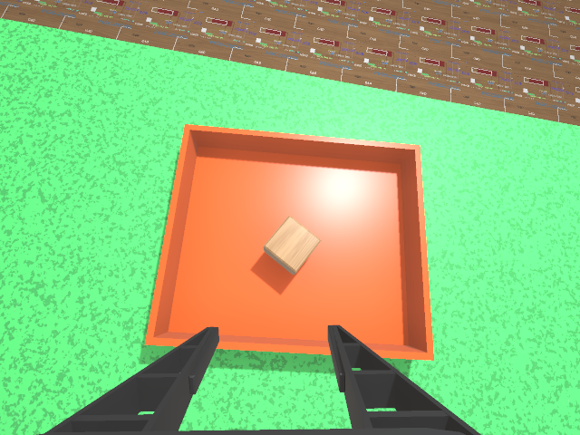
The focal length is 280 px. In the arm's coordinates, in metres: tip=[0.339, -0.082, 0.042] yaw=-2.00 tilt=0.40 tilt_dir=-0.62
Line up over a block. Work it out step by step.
Block: pixel (291, 245)
Where the gripper would land: (272, 311)
Gap right in the picture ≈ 0.017 m
Gap up in the picture ≈ 0.057 m
Picture right, in the arm's axes = (cos(yaw), sin(yaw)) = (cos(-2.00), sin(-2.00)) = (-0.416, -0.909)
Picture up, in the arm's axes = (-sin(yaw), cos(yaw)) = (0.909, -0.416)
Move = gap right × picture right + gap up × picture up = 0.017 × (-0.416, -0.909) + 0.057 × (0.909, -0.416) = (0.045, -0.039) m
Target = tip + move = (0.339, -0.082) + (0.045, -0.039) = (0.384, -0.121) m
Distance to move = √(0.045² + (-0.039)²) = 0.060 m
Lined up before moving (within 0.02 m)? 0.060 ≥ 0.02, so no
